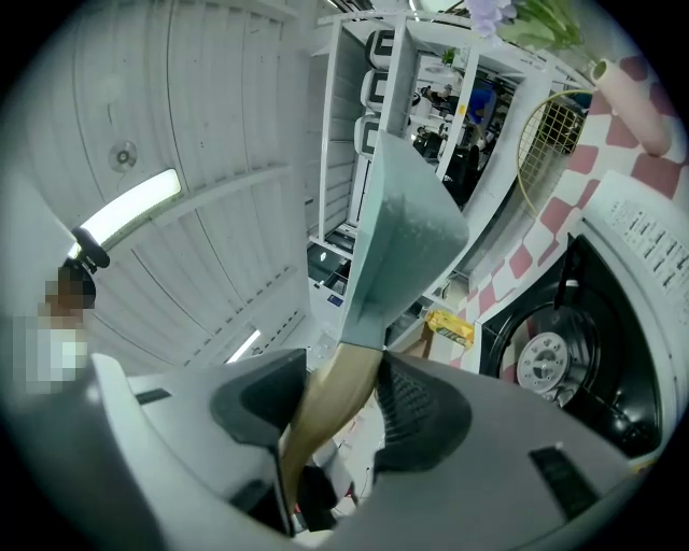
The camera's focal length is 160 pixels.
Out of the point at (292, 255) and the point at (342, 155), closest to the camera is the point at (342, 155).
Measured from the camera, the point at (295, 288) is 3.93 metres away.
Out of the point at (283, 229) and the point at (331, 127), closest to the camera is the point at (331, 127).
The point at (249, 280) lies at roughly 2.44 metres from the camera.
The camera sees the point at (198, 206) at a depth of 1.12 metres.
